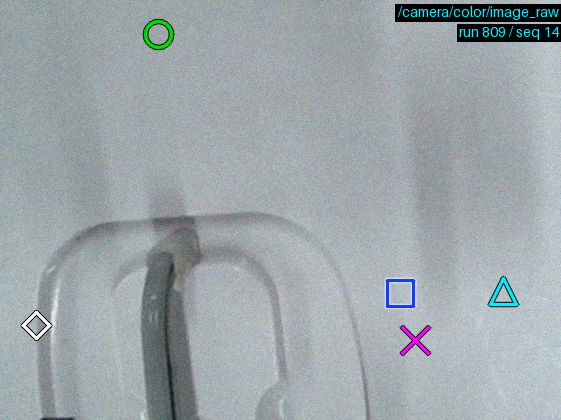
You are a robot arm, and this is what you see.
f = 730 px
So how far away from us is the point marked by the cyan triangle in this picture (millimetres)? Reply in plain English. I'd estimate 195 mm.
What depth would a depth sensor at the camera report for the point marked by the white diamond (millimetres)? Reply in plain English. About 222 mm.
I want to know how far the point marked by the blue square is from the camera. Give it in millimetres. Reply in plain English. Close to 200 mm.
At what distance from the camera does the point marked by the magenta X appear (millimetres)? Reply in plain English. The depth is 202 mm.
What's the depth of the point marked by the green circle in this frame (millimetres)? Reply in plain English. The point marked by the green circle sits about 195 mm away.
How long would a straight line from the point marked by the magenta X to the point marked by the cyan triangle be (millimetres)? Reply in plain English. About 28 mm apart.
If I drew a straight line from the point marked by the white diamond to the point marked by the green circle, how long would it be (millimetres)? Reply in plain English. Around 94 mm, point to point.
